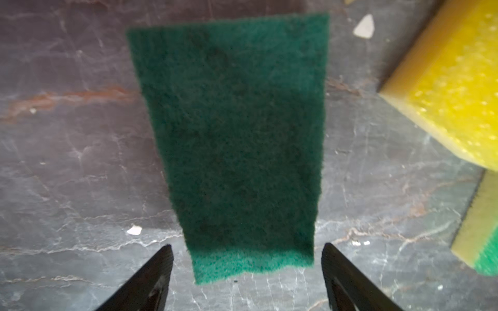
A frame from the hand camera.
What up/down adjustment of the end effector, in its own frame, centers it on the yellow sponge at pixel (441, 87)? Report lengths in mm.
78 up
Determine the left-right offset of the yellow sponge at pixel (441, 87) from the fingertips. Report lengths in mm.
81 to the right
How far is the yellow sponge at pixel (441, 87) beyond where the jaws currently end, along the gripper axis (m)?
0.014
